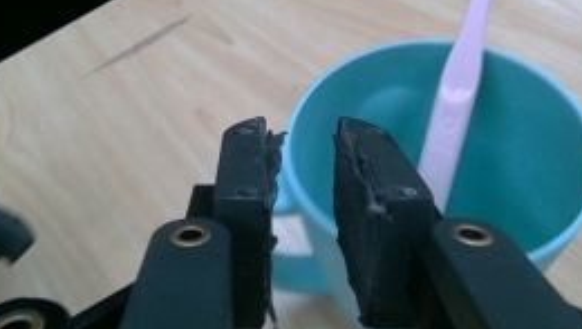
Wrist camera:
What depth does the camera see the toothbrush at 462,68 at? Tell me briefly.
Answer: 6.2 in or so.
I need the actual distance from the cup at 507,139 to the toothbrush at 462,68, not the on-screen one. Tell me briefly.
Answer: Somewhere around 1.4 in.
Out of pixel 121,27 and the cup at 507,139, which is closer in? Tell me briefly.
Answer: Looks like the cup at 507,139.
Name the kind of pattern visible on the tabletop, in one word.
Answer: Woodgrain
Less than 7.2 in between the lens and pixel 305,242? Answer yes or no.
Answer: no
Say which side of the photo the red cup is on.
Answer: The cup is teal, on the right.
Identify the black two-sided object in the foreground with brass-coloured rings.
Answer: A robot gripper
